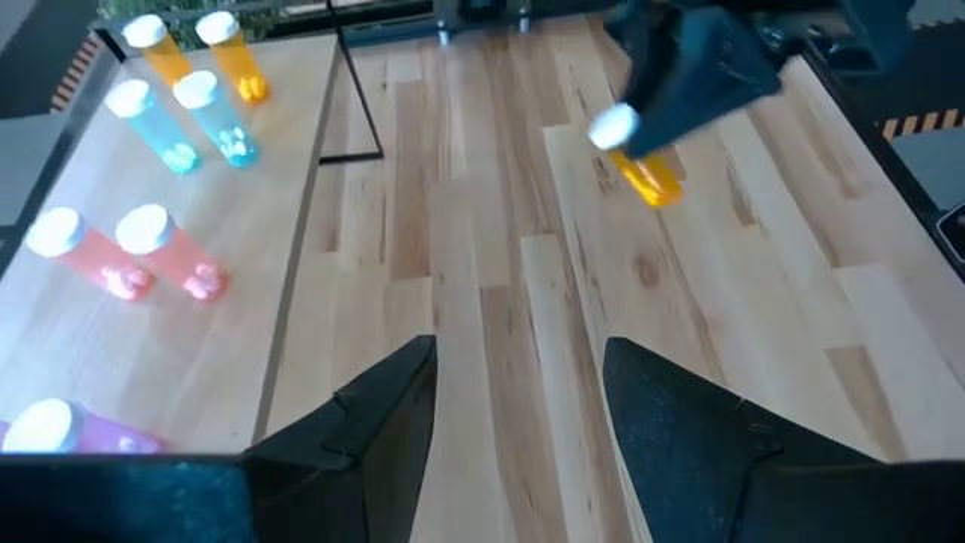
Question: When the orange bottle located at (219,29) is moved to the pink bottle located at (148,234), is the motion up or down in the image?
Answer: Down

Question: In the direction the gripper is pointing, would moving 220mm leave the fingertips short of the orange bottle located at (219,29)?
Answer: Yes

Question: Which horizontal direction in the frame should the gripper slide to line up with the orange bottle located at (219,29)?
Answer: Left

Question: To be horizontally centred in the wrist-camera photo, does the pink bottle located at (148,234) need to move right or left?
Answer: Right

